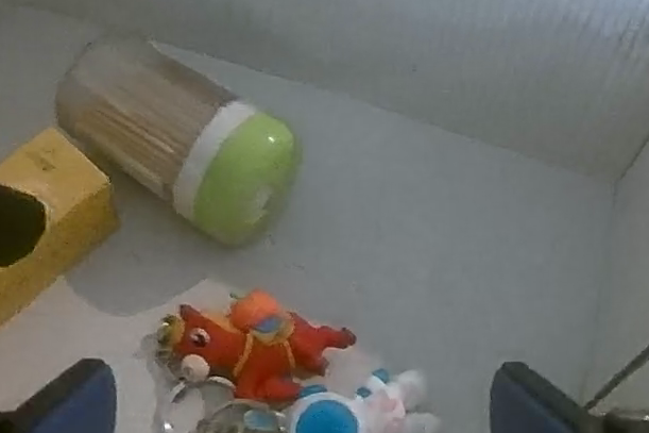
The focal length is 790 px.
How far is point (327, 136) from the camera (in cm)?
30.1
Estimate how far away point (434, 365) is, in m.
0.254
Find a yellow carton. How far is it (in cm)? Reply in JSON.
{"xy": [48, 167], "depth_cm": 24.6}
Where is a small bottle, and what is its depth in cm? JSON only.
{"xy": [202, 148], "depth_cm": 24.2}
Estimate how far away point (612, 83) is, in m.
0.262
